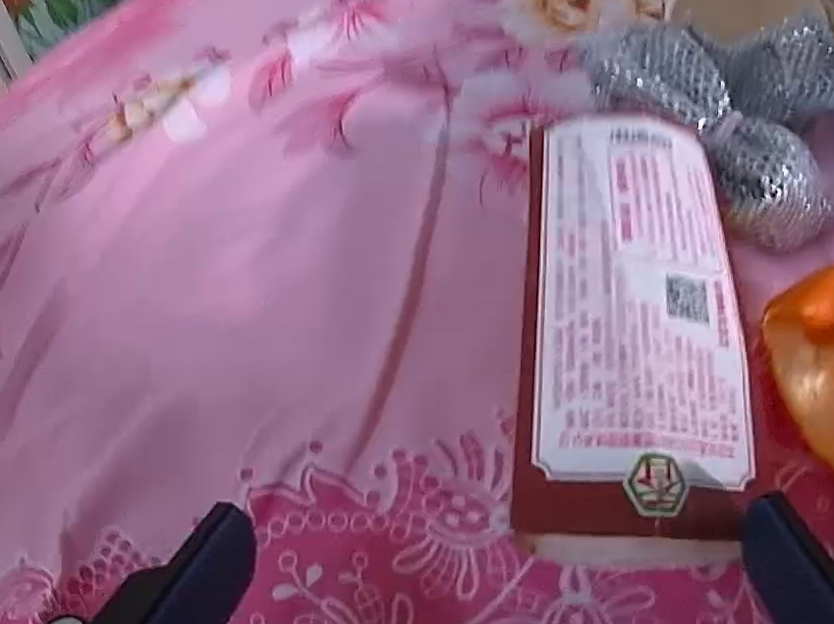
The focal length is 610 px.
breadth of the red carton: 52 millimeters.
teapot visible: No.
